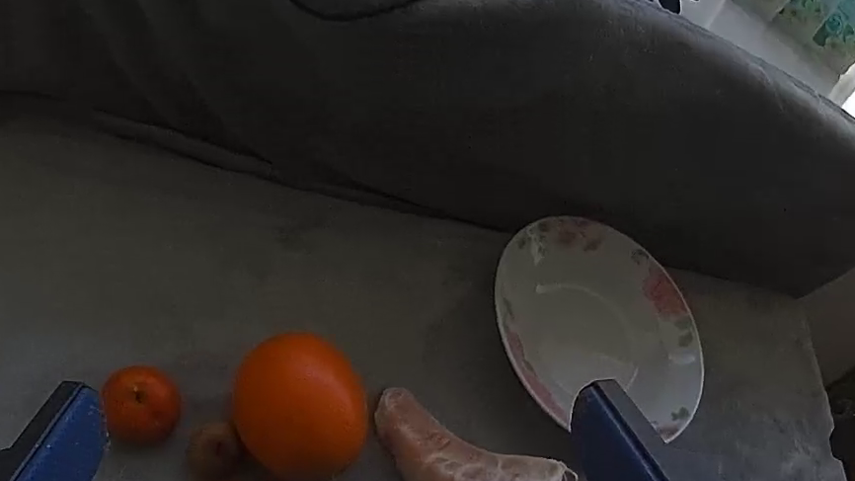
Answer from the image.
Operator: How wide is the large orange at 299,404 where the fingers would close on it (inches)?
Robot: About 2.5 in
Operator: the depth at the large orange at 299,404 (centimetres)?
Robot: About 26.4 cm
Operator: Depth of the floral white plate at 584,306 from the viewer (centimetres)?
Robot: About 41.2 cm
